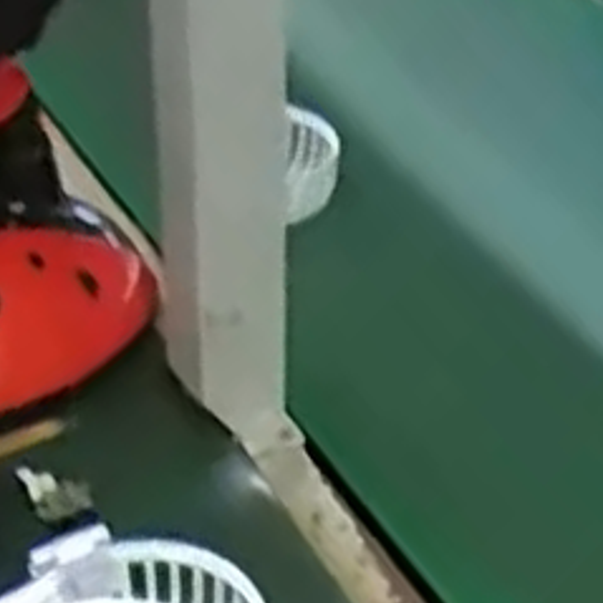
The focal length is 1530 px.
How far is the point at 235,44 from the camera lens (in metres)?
0.56

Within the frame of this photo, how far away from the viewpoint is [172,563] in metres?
0.55

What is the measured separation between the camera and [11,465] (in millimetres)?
628

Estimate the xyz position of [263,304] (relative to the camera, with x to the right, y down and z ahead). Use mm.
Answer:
(-16, 1, 643)

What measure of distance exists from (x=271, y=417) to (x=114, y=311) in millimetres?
92

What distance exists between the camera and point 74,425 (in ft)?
2.15

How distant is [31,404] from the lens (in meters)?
0.66

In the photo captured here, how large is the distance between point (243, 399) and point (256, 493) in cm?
4.2

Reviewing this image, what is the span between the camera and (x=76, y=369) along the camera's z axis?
2.213 ft

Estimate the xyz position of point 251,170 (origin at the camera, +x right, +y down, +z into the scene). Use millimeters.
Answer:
(-19, -51, 598)

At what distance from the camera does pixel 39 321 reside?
66.0 cm

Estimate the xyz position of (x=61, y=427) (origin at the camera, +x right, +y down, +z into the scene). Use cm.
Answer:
(-10.2, 5.4, 65.5)

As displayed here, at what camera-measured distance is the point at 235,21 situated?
54.9 cm

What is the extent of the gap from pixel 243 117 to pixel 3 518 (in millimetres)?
200

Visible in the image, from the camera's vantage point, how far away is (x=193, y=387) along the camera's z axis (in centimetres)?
63.8
